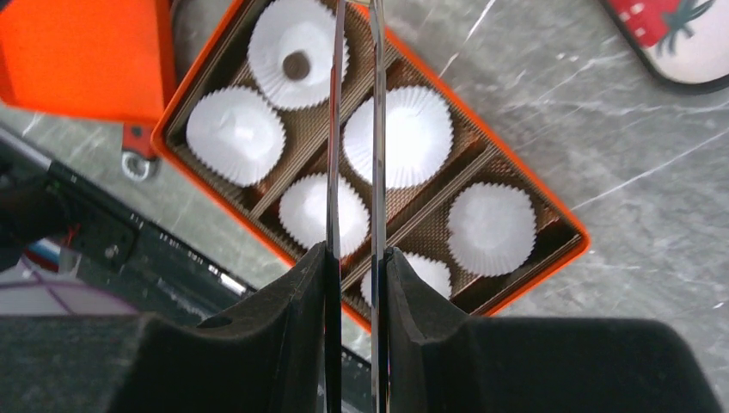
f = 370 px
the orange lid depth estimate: 342 millimetres
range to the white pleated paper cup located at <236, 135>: 354 millimetres
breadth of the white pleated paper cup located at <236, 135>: 82 millimetres
